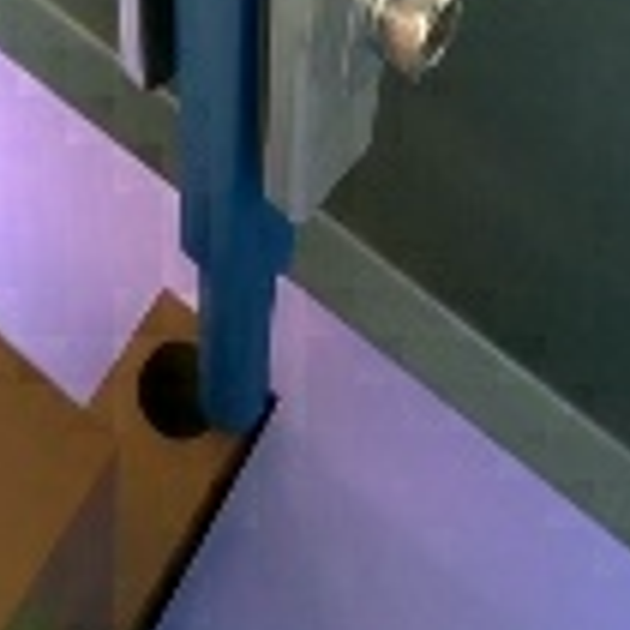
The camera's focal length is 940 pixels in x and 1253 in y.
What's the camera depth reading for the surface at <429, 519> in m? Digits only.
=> 0.22
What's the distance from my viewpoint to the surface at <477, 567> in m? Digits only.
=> 0.21
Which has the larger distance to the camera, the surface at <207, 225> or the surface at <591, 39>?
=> surface at <591, 39>
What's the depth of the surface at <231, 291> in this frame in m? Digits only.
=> 0.17
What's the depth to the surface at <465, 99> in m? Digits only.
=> 0.28
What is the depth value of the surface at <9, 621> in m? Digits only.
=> 0.11
